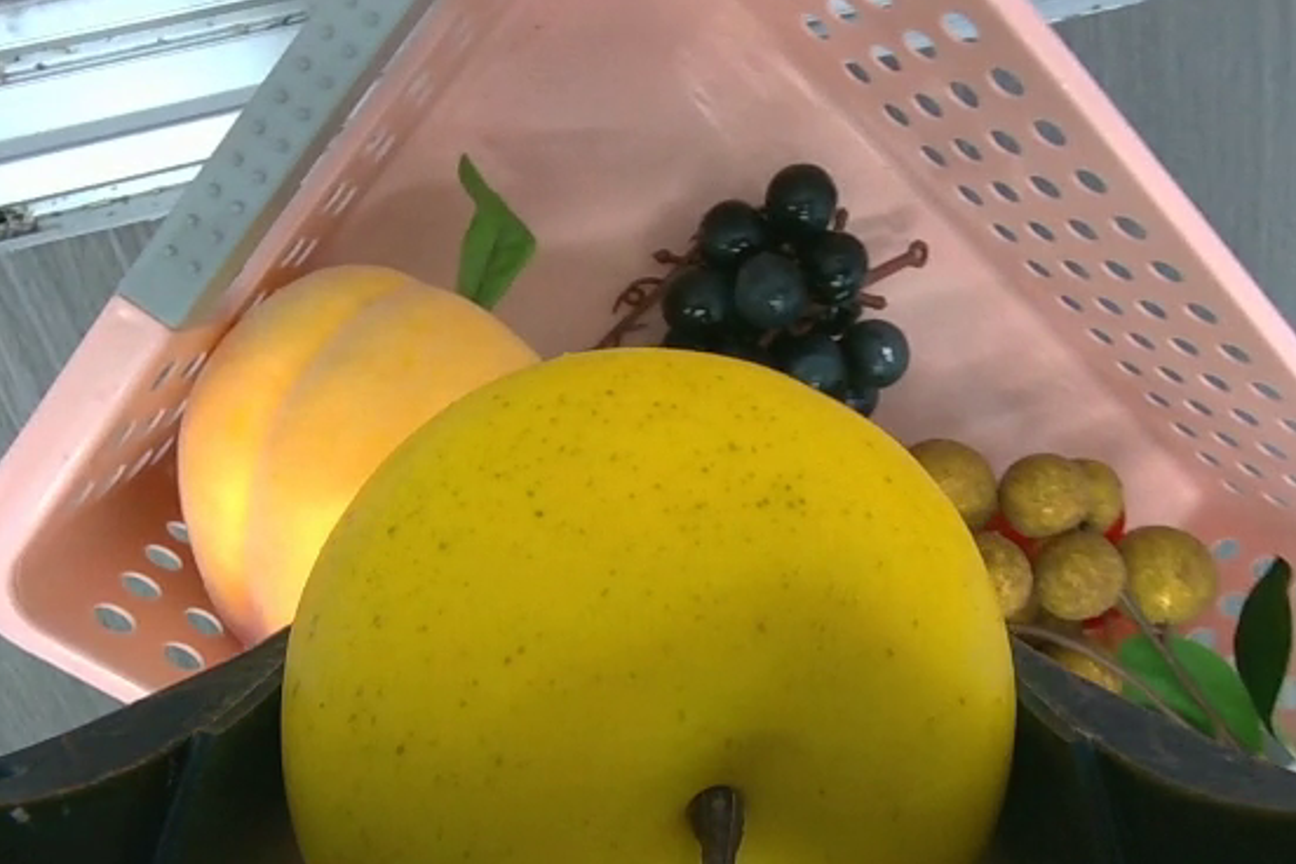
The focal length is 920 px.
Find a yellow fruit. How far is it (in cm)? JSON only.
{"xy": [611, 597], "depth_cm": 8.2}
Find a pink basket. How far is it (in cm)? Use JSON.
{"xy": [1128, 198], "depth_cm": 19.2}
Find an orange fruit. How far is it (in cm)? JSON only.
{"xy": [306, 456], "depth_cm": 17.1}
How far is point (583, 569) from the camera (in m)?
0.083
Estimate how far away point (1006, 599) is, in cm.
21.2
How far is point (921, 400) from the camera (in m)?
0.276
